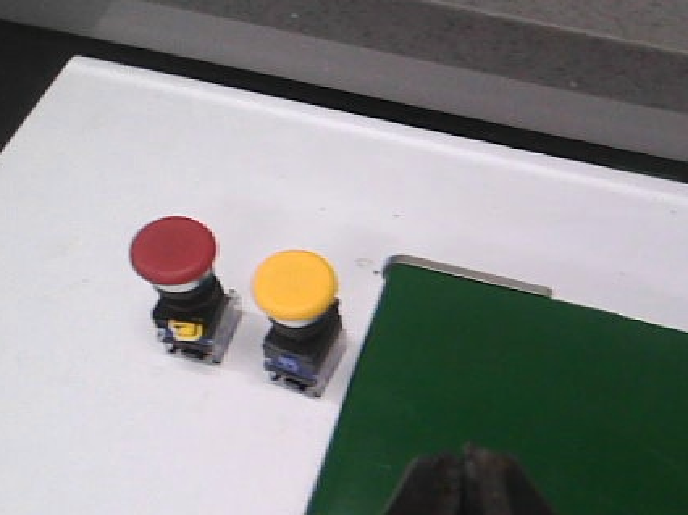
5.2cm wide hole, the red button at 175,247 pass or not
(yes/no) yes
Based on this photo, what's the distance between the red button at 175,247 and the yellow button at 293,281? 5.7cm
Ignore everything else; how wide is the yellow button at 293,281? 3.7cm
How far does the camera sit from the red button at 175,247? 36.2cm
